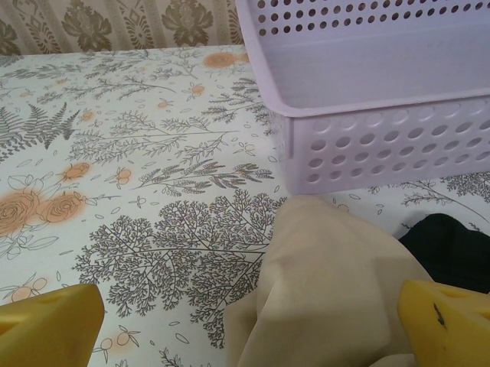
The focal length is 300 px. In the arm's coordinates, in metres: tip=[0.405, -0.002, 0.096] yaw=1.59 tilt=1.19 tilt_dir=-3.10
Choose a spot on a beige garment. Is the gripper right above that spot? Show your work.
Beige garment: at (328, 283)
Where the gripper would land: (252, 305)
Offset right in the picture ≈ 0.026 m
Offset up in the picture ≈ 0.006 m
Picture right, in the arm's axes = (cos(yaw), sin(yaw)) = (cos(1.59), sin(1.59)) = (-0.019, 1.000)
Picture up, in the arm's axes = (-sin(yaw), cos(yaw)) = (-1.000, -0.019)
Move = offset right × picture right + offset up × picture up = 0.026 × (-0.019, 1.000) + 0.006 × (-1.000, -0.019) = (-0.006, 0.026) m
Target = tip + move = (0.405, -0.002) + (-0.006, 0.026) = (0.399, 0.024) m
Length of the move = √((-0.006)² + 0.026²) = 0.027 m
Lined up (within 0.02 m)? 0.027 ≥ 0.02, so no
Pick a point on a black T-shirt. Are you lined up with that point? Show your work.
Black T-shirt: at (452, 248)
Where the gripper would land: (252, 305)
Offset right in the picture ≈ 0.106 m
Offset up in the picture ≈ 0.043 m
Picture right, in the arm's axes = (cos(yaw), sin(yaw)) = (cos(1.59), sin(1.59)) = (-0.019, 1.000)
Picture up, in the arm's axes = (-sin(yaw), cos(yaw)) = (-1.000, -0.019)
Move = offset right × picture right + offset up × picture up = 0.106 × (-0.019, 1.000) + 0.043 × (-1.000, -0.019) = (-0.045, 0.105) m
Target = tip + move = (0.405, -0.002) + (-0.045, 0.105) = (0.360, 0.103) m
Length of the move = √((-0.045)² + 0.105²) = 0.114 m
Lined up (within 0.02 m)? 0.114 ≥ 0.02, so no
